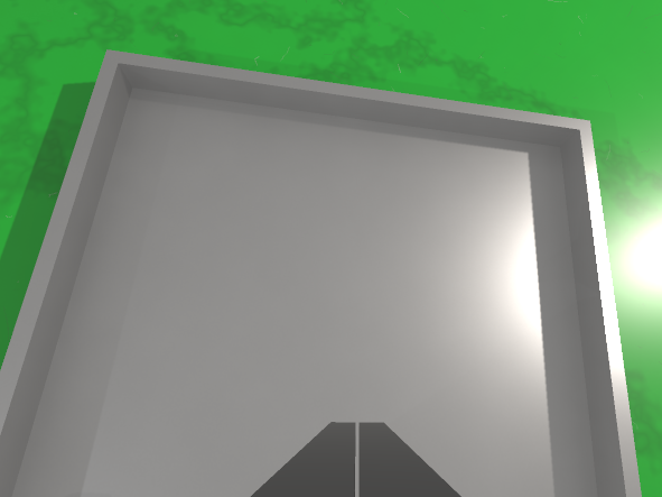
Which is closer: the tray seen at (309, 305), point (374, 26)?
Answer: The tray seen at (309, 305)
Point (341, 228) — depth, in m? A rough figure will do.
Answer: 0.18 m
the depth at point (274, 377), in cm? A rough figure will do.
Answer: 16 cm
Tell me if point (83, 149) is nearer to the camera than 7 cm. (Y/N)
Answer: N
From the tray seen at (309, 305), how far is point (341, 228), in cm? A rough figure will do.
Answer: 4 cm
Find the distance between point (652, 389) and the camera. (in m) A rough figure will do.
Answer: 0.17 m
